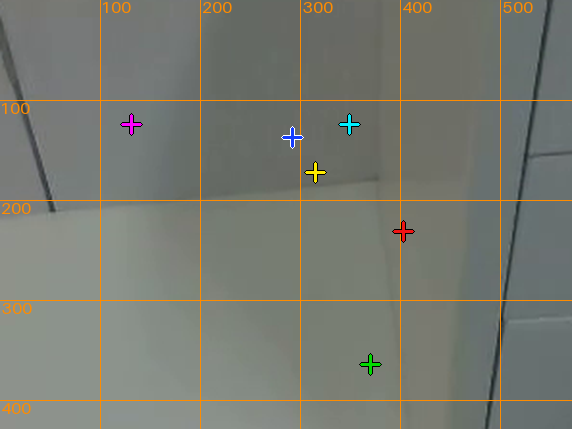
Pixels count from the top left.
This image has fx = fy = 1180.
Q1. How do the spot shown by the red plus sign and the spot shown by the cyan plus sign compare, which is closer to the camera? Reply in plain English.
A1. From the camera's viewpoint, the closer of the spot shown by the red plus sign and the spot shown by the cyan plus sign is the spot shown by the red plus sign.

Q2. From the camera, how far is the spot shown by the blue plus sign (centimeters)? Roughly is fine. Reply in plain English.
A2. From where the picture was taken, the spot shown by the blue plus sign is about 68 centimetres away.

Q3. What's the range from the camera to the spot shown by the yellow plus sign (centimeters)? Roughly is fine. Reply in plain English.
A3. As far as I can tell, the spot shown by the yellow plus sign is 70 centimetres from the camera.

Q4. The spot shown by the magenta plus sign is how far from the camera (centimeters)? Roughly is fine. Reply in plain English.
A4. From where the picture was taken, the spot shown by the magenta plus sign is about 66 centimetres away.

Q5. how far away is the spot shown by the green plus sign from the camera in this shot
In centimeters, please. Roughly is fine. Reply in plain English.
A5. From where the picture was taken, the spot shown by the green plus sign is about 61 centimetres away.

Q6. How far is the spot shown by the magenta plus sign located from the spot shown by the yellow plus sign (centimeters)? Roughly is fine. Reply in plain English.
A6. The distance of the spot shown by the magenta plus sign from the spot shown by the yellow plus sign is about 11 centimetres.

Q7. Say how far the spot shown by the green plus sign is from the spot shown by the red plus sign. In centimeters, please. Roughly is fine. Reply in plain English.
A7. The segment joining the spot shown by the green plus sign and the spot shown by the red plus sign has a length of 9 centimetres.

